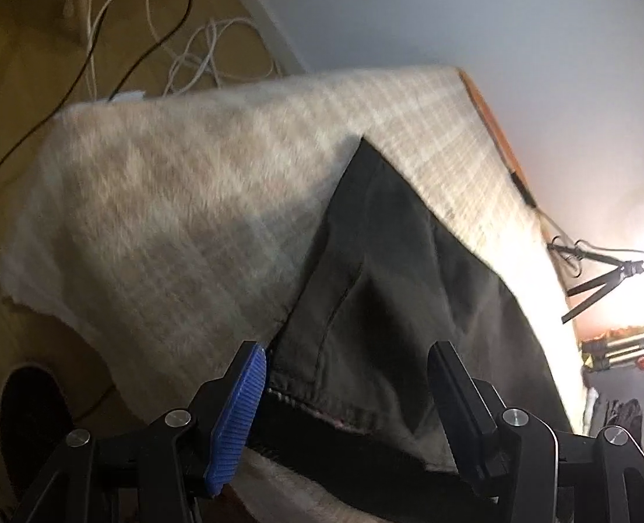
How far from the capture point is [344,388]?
0.157 m

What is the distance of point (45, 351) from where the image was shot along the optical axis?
332mm

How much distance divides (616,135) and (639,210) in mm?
150

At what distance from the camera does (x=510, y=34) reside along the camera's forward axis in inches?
17.90

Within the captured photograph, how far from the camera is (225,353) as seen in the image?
5.75 inches

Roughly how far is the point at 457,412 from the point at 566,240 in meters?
0.642

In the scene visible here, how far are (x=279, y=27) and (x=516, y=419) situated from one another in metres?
0.857

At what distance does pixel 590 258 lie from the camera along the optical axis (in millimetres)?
510

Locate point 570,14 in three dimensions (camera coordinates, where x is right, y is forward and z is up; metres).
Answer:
(0.394, 0.370, 0.403)

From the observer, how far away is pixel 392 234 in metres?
0.220

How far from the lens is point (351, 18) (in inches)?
23.49

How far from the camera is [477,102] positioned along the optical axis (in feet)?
1.651

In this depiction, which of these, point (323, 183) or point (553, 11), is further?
point (553, 11)

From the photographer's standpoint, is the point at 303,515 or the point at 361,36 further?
the point at 361,36

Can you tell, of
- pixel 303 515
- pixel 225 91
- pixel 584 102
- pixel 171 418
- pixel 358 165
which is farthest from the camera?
pixel 584 102

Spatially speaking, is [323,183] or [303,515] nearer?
[303,515]

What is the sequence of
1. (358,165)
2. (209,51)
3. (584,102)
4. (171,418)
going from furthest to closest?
(209,51) > (584,102) > (358,165) > (171,418)

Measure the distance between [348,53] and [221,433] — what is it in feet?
2.421

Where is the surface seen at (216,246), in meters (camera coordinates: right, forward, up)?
(-0.047, 0.157, 0.007)

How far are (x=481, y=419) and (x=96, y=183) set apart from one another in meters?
0.159

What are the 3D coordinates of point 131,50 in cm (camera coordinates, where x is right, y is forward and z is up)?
(-34.6, 49.1, 36.8)

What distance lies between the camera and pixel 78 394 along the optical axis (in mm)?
344

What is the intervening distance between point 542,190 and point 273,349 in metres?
0.621
